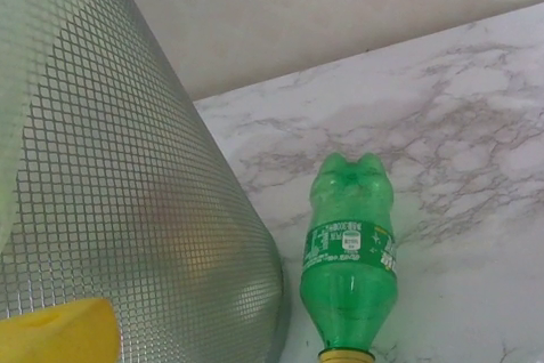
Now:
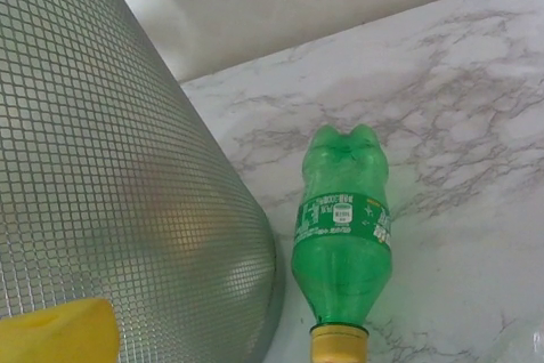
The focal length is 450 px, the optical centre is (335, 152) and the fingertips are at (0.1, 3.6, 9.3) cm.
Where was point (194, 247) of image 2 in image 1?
[204, 267]
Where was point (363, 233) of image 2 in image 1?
[371, 260]
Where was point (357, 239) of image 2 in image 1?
[365, 265]
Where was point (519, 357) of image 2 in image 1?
out of view
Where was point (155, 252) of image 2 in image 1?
[166, 272]
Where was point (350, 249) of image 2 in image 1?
[358, 275]
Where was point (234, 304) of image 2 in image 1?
[242, 326]
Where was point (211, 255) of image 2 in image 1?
[221, 276]
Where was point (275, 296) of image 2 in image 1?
[281, 319]
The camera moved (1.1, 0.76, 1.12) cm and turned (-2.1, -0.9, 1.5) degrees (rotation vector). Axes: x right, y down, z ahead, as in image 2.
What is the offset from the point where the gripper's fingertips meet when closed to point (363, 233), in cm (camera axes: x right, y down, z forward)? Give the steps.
In image 1: (371, 260)
Lens distortion: small
Corrected for the turn = (371, 260) rotated by (2.1, 0.9, -1.5) degrees = (380, 242)
Shift in x = 380 − 363 = 17 px
Pixels from centre = 380 − 335 = 45 px
Depth = (focal length × move right − pixels from centre × move ahead) / shift = (450 × 1.1 − 45 × 1.12) / 17 = (495 − 50.4) / 17 = 444.6 / 17 = 26.2 cm
Right of the camera = (x − centre x) × depth / focal length = (363 − 335) × 26.2 / 450 = 1.6 cm
Down from the camera = (y − centre y) × depth / focal length = (233 − 152) × 26.2 / 450 = 4.7 cm
Offset = (right, down, depth) − fingertips = (1.6, 4.7, 26.2) − (0.1, 3.6, 9.3) = (1.5, 1.1, 16.9) cm
If I closed now, would that point be between the fingertips? no
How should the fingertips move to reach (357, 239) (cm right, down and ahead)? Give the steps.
In image 1: (365, 265)
Lens distortion: small
Corrected for the turn = (365, 265) rotated by (2.1, 0.9, -1.5) degrees = (375, 247)
Shift in x = 375 − 357 = 18 px
Pixels from centre = 375 − 335 = 40 px
Depth = (focal length × move right − pixels from centre × move ahead) / shift = (450 × 1.1 − 40 × 1.12) / 18 = (495 − 44.8) / 18 = 450.2 / 18 = 25.0 cm
Right of the camera = (x − centre x) × depth / focal length = (357 − 335) × 25.0 / 450 = 1.2 cm
Down from the camera = (y − centre y) × depth / focal length = (239 − 152) × 25.0 / 450 = 4.8 cm
Offset = (right, down, depth) − fingertips = (1.2, 4.8, 25.0) − (0.1, 3.6, 9.3) = (1.1, 1.2, 15.7) cm
If I closed now, would that point be between the fingertips? no
